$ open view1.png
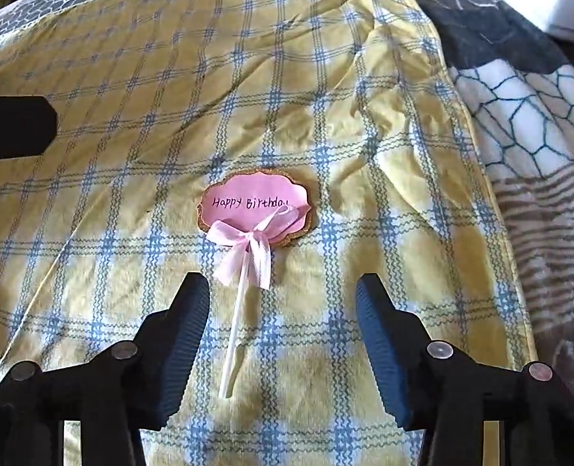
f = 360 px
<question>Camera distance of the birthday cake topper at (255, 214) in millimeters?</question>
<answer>175 mm.</answer>
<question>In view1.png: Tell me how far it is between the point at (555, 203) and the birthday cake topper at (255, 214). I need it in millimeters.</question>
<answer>173 mm.</answer>
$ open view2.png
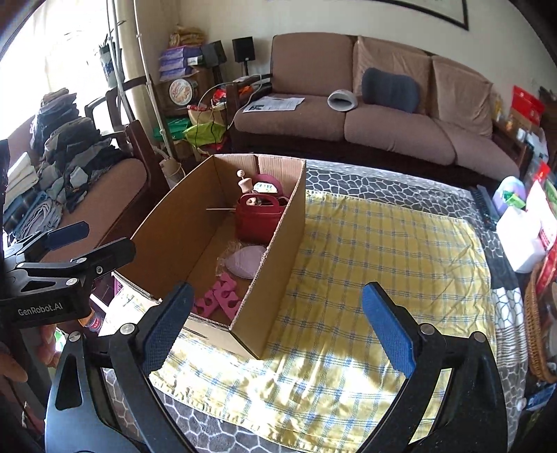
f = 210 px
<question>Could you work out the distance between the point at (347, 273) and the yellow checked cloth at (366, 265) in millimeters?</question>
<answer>45 mm.</answer>
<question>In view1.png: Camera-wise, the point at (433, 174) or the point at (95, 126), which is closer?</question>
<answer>The point at (433, 174).</answer>
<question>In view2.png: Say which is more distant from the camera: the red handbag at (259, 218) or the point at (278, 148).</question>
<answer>The point at (278, 148).</answer>
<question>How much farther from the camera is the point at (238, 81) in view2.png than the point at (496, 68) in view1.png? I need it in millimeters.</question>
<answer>883 mm.</answer>
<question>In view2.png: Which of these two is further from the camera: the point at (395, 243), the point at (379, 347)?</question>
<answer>The point at (395, 243).</answer>
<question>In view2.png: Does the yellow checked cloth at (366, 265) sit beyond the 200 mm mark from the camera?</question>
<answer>Yes.</answer>
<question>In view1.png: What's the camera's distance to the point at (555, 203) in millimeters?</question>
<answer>164 mm.</answer>
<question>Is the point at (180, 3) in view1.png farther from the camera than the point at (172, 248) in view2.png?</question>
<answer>No.</answer>
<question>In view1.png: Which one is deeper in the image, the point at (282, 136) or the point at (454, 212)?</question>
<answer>The point at (282, 136).</answer>
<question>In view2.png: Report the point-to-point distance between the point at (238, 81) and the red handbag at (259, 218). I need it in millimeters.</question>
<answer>1133 mm.</answer>
